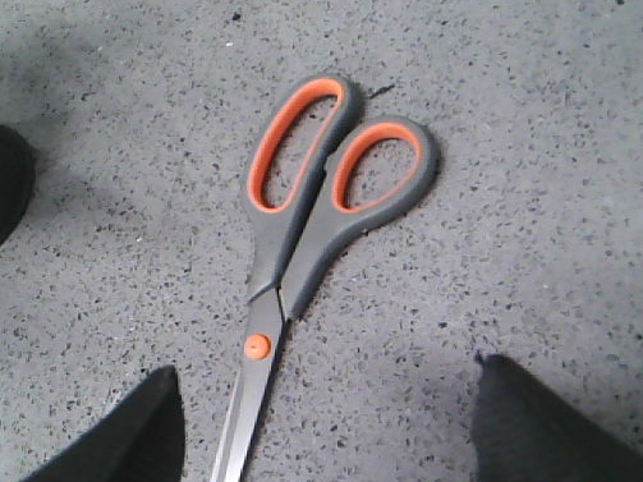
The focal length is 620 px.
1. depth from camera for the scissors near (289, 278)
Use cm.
24.9 centimetres
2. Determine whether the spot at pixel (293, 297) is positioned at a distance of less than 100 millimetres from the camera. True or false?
false
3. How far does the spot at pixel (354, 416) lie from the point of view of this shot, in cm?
23.2 centimetres
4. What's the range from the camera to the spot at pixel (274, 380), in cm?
24.6 centimetres
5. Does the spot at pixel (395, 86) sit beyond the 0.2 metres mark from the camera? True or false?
true
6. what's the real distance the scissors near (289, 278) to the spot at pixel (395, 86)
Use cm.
9.9 centimetres
